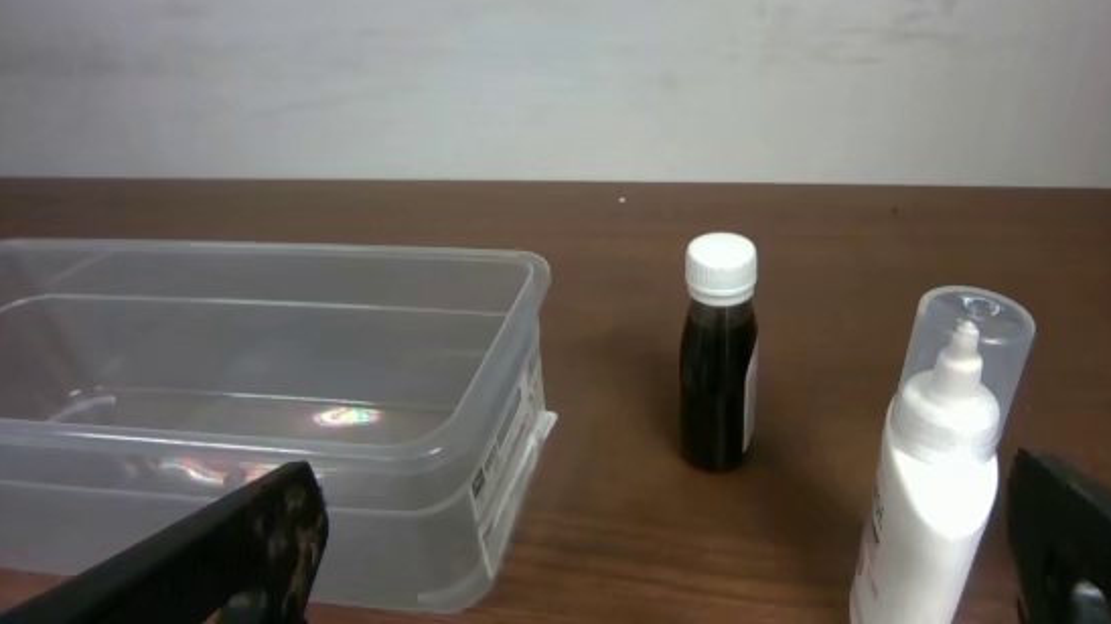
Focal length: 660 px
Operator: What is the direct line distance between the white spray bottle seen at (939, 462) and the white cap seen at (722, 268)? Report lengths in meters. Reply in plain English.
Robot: The white spray bottle and the white cap sit about 0.11 m from each other.
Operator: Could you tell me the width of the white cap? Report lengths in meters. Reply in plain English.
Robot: In reality, the white cap is 0.03 m wide.
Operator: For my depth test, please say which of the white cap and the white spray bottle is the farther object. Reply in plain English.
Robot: When the white cap and the white spray bottle are compared by camera distance, the farther is the white cap.
